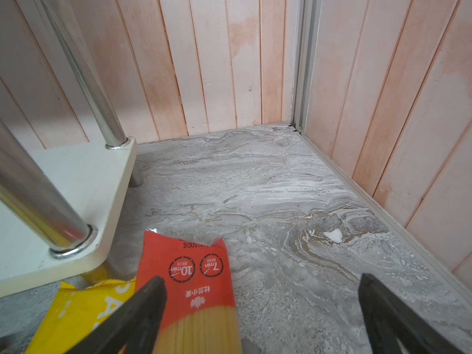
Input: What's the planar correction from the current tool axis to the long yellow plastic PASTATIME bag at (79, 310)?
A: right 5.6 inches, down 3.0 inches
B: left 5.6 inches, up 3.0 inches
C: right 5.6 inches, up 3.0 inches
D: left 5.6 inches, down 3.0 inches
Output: D
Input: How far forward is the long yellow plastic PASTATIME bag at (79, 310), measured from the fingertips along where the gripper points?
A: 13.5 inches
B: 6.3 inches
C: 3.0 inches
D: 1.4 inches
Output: D
